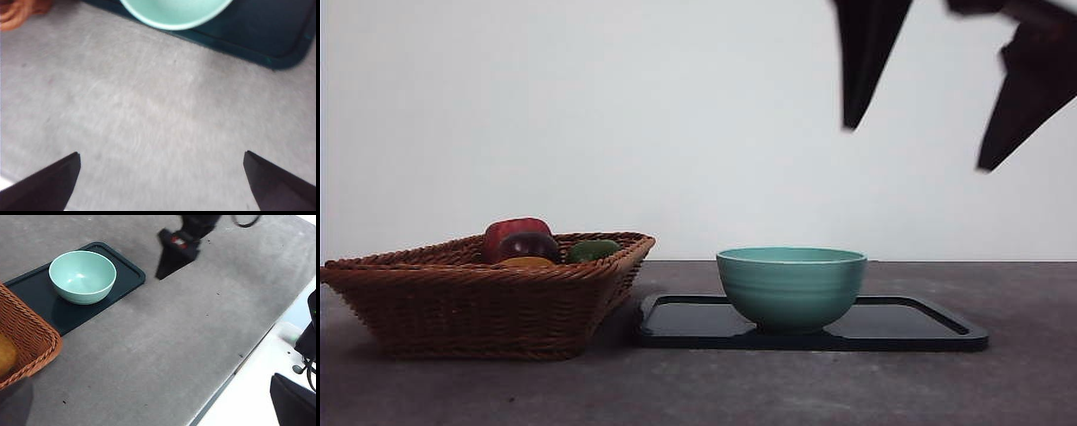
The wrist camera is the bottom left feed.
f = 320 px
> Would a 29 in advance of the TCP along its approach vector fall short of the wicker basket at pixel <27, 322>?
no
> lateral offset of the wicker basket at pixel <27, 322> from the gripper fingers?
8 in to the left
